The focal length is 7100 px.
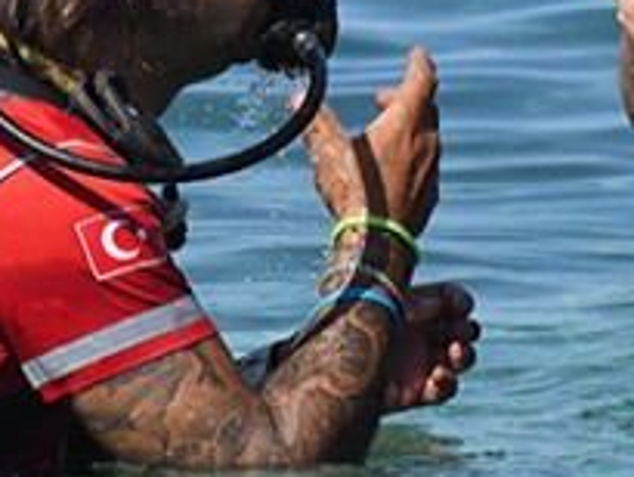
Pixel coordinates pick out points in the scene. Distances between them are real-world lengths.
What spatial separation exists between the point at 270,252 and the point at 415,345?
17.2 ft

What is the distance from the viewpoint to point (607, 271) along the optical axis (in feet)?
53.3

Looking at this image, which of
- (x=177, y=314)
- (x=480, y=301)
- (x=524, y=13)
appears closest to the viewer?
(x=177, y=314)

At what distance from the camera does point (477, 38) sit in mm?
19723

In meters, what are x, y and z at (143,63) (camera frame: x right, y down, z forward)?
(-0.27, -0.27, 10.90)

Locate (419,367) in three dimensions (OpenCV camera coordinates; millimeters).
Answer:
(163, 205, 11325)

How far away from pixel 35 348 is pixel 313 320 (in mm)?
708

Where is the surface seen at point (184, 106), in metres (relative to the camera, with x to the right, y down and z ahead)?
(-0.35, -0.35, 18.90)

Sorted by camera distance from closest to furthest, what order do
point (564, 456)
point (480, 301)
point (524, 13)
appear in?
1. point (564, 456)
2. point (480, 301)
3. point (524, 13)

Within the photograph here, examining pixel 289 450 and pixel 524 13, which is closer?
pixel 289 450

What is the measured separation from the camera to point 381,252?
35.8 ft

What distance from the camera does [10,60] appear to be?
1043 cm

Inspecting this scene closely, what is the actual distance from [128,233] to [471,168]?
755 cm

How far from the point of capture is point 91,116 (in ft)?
34.1

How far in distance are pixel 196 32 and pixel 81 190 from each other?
0.74 meters

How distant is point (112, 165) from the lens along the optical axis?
32.9ft

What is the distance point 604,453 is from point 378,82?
6487mm

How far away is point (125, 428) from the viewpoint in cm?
1030

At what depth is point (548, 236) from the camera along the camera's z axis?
55.0 feet

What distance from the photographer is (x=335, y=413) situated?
34.9 feet

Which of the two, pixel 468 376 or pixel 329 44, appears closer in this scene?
pixel 329 44

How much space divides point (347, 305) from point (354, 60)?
8.66 meters

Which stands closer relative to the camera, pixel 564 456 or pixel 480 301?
pixel 564 456
